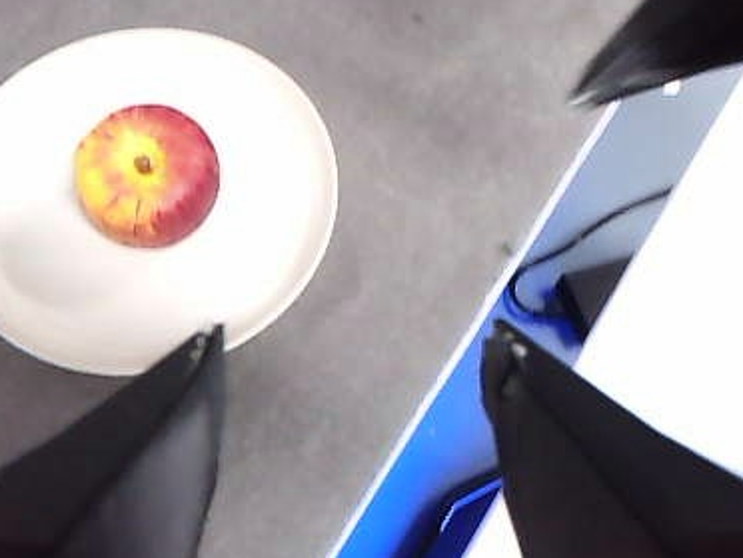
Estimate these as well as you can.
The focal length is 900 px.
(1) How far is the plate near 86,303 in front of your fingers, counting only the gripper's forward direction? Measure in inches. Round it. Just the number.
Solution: 11
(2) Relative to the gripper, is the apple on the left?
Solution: yes
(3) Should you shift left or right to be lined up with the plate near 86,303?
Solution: left
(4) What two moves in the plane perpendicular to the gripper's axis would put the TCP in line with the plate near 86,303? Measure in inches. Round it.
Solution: 5 left, 6 down
